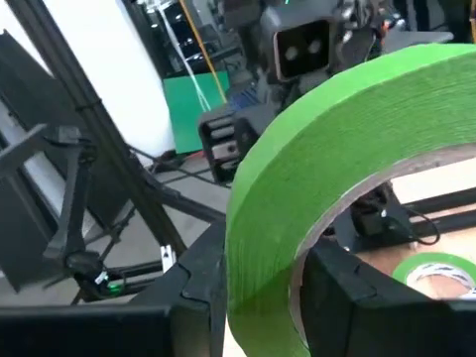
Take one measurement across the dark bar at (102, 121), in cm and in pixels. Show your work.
Real size ≈ 3.8 cm
Endpoints: (89, 130), (110, 117)
Apparent size = sqrt((110 - 89)^2 + (130 - 117)^2) = 25 px
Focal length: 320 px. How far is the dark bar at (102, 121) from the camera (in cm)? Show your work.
Depth = focal length * real size / apparent size = 320 * 3.8 / 25 = 48.6 cm
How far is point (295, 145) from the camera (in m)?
0.07
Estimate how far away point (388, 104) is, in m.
0.07
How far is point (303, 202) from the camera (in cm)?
7.5
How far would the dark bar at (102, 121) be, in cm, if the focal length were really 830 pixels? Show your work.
Depth = focal length * real size / apparent size = 830 * 3.8 / 25 = 126.2 cm
